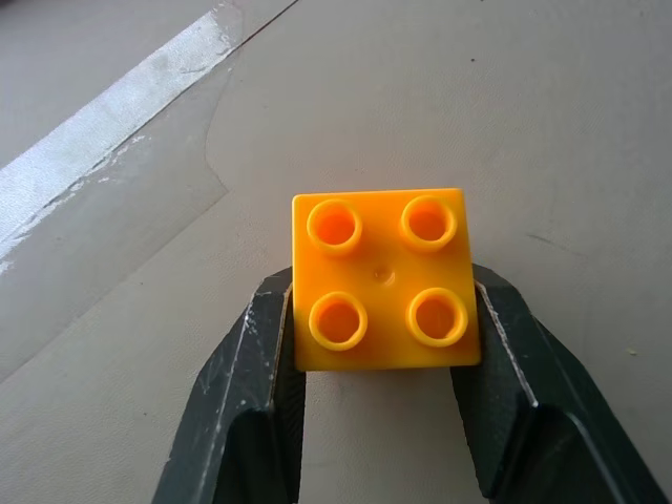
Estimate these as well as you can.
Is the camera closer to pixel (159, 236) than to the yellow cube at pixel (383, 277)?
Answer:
no
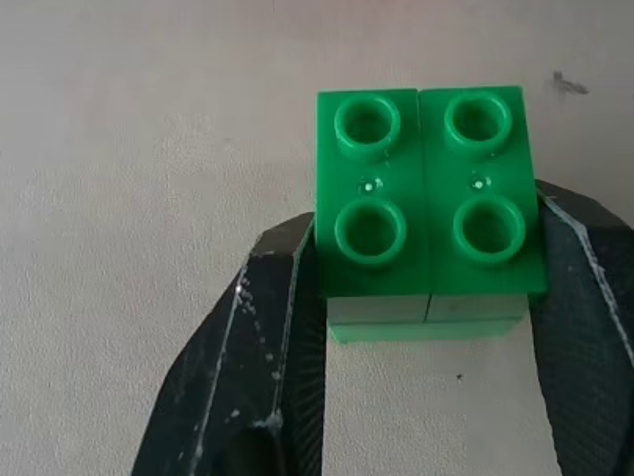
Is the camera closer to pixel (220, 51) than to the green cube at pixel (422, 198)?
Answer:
no
